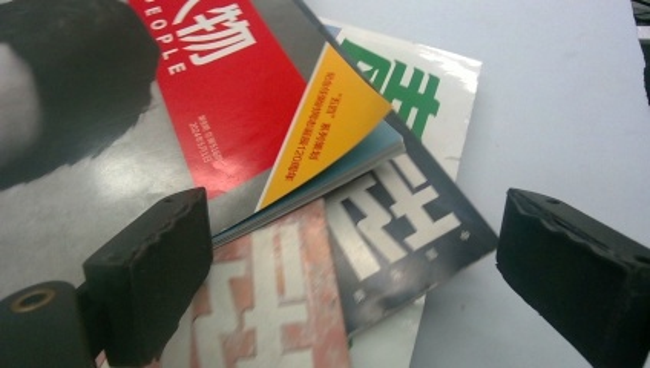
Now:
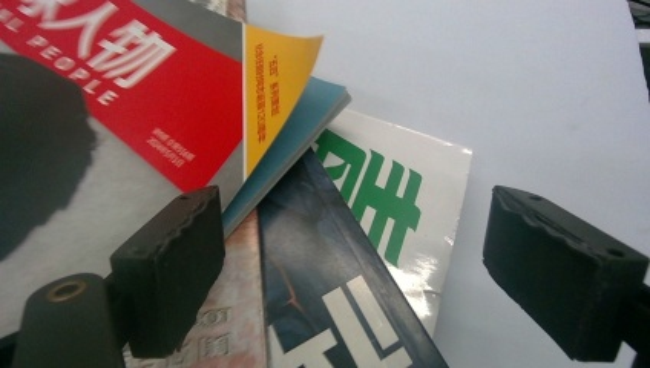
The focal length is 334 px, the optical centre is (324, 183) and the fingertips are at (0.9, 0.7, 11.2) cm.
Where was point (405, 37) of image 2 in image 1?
out of view
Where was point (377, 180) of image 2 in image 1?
[402, 81]
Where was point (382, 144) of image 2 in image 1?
[404, 56]
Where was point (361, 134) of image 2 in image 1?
[385, 48]
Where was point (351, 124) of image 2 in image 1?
[377, 41]
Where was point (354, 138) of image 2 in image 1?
[380, 51]
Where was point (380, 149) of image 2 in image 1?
[403, 59]
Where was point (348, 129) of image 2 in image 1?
[374, 45]
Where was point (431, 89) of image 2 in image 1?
[444, 25]
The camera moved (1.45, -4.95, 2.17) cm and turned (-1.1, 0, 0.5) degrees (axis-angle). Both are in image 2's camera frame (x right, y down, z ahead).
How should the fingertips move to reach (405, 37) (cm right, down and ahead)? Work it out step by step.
Match in image 1: out of view, so can't triangulate
Depth ≈ 19.6 cm
Right of the camera = (x - centre x) · depth / focal length = (405 - 324) · 19.6 / 334 = 4.8 cm
Down from the camera = (y - centre y) · depth / focal length = (37 - 183) · 19.6 / 334 = -8.6 cm
Offset = (right, down, depth) - fingertips = (4.8, -8.6, 19.6) - (0.9, 0.7, 11.2) = (3.9, -9.3, 8.4) cm
Between the fingers? no
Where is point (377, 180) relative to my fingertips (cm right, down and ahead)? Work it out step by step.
Match in image 1: (402, 81)
Lens distortion: small
With the camera's turn undone = (402, 81) rotated by (1.1, 0, -0.5) degrees = (402, 73)
Parallax in y = 73 - 180 = -107 px
Pixels from centre = 73 - 183 = -110 px
Depth = (focal length · move down - pixels from centre · move ahead) / parallax = (334 · (-4.95) - (-110) · 2.17) / (-107) = (-1653.3 - (-238.7)) / (-107) = -1414.6 / (-107) = 13.2 cm
Right of the camera = (x - centre x) · depth / focal length = (377 - 324) · 13.2 / 334 = 2.1 cm
Down from the camera = (y - centre y) · depth / focal length = (180 - 183) · 13.2 / 334 = -0.1 cm
Offset = (right, down, depth) - fingertips = (2.1, -0.1, 13.2) - (0.9, 0.7, 11.2) = (1.2, -0.8, 2.0) cm
Between the fingers? no
